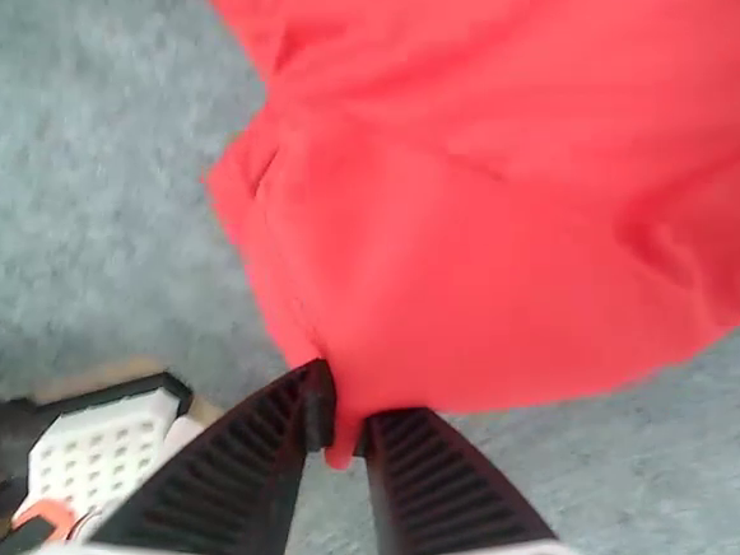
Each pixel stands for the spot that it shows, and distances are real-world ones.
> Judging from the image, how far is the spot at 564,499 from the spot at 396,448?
7.3 in.
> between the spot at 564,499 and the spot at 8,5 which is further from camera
The spot at 564,499.
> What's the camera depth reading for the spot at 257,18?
6.8 in.
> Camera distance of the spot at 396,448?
4.1 in.
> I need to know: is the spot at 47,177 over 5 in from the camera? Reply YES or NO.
YES.
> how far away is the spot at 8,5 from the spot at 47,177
2.1 in.
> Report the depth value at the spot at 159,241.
8.2 in.
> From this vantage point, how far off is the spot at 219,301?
8.6 in.
